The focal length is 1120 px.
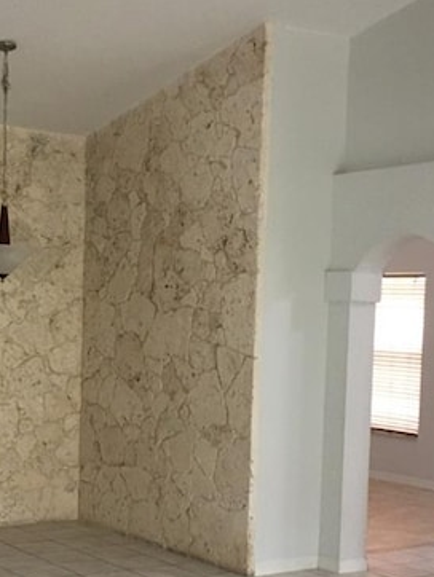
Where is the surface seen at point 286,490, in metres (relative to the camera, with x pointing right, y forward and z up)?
(0.43, 6.78, -1.24)

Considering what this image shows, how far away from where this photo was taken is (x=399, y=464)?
10.8 metres

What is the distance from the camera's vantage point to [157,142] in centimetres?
751

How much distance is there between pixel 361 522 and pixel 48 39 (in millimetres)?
3464

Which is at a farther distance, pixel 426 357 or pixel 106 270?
pixel 426 357

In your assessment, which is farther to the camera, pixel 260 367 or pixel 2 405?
pixel 2 405

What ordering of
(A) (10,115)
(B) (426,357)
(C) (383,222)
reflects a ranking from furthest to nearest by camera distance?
1. (B) (426,357)
2. (A) (10,115)
3. (C) (383,222)

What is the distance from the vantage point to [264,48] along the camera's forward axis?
261 inches

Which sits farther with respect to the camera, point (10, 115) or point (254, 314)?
point (10, 115)

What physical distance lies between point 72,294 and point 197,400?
1754mm

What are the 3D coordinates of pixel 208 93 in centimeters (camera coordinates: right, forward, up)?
(-6, 704, 119)

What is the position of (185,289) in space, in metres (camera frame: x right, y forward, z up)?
(-0.20, 7.18, -0.01)

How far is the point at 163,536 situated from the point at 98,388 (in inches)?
51.7

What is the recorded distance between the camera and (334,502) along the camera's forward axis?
6872 mm

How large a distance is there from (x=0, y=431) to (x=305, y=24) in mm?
3535

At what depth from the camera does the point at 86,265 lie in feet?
27.4

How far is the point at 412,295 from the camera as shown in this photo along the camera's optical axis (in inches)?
425

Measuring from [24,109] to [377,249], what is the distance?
265 cm

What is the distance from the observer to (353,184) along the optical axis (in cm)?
682

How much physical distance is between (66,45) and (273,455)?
107 inches

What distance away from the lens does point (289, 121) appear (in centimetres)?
676

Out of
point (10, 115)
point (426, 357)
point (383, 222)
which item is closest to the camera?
point (383, 222)

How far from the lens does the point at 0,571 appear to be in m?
6.66
